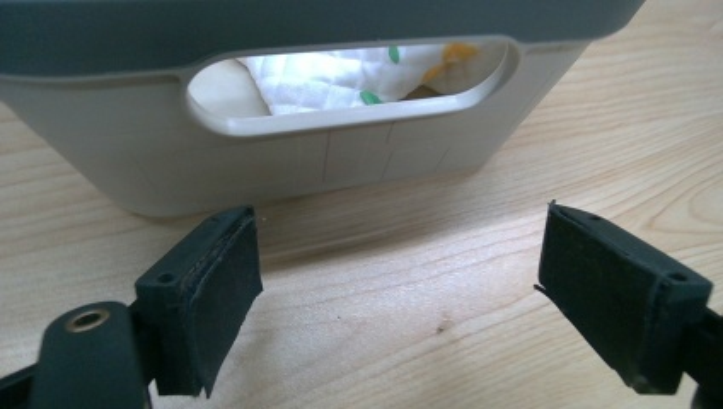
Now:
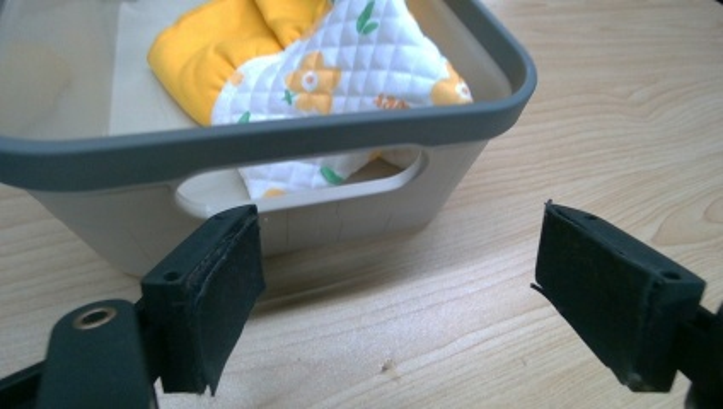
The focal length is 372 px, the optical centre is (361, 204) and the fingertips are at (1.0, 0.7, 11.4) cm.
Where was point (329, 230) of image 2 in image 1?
[374, 165]
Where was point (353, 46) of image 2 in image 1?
out of view
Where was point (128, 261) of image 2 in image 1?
[132, 196]
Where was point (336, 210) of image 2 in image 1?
[388, 135]
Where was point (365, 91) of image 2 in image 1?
out of view
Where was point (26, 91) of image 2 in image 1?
out of view
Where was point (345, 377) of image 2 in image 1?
[395, 338]
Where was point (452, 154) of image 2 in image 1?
[545, 60]
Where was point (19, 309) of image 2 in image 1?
[9, 251]
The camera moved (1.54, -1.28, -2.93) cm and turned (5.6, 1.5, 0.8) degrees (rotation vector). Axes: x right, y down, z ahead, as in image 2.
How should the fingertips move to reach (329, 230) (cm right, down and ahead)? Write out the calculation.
Same point in image 1: (374, 165)
Lens distortion: small
Corrected for the turn = (374, 165) rotated by (-5.6, -1.5, -0.8) degrees = (364, 201)
Disparity in x = 364 − 329 = 35 px
Pixels from centre = 364 − 361 = 3 px
Depth = (focal length × move right − pixels from centre × move ahead) ÷ disparity = (372 × 1.54 − 3 × (-2.93)) ÷ 35 = (572.88 − (-8.79)) ÷ 35 = 581.67 ÷ 35 = 16.6 cm
Right of the camera = (x − centre x) × depth ÷ focal length = (329 − 361) × 16.6 ÷ 372 = -1.4 cm
Down from the camera = (y − centre y) × depth ÷ focal length = (230 − 204) × 16.6 ÷ 372 = 1.2 cm
From the fingertips = (right, down, depth) − fingertips = (-1.4, 1.2, 16.6) − (1.0, 0.7, 11.4) = (-2.4, 0.5, 5.2) cm
Between the fingers? no
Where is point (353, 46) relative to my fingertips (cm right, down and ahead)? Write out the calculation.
Same point in image 1: out of view, so can't triangulate
Depth ≈ 17.0 cm
Right of the camera = (x − centre x) × depth ÷ focal length = (353 − 361) × 17.0 ÷ 372 = -0.4 cm
Down from the camera = (y − centre y) × depth ÷ focal length = (46 − 204) × 17.0 ÷ 372 = -7.2 cm
From the fingertips = (right, down, depth) − fingertips = (-0.4, -7.2, 17.0) − (1.0, 0.7, 11.4) = (-1.4, -7.9, 5.6) cm
Between the fingers? no
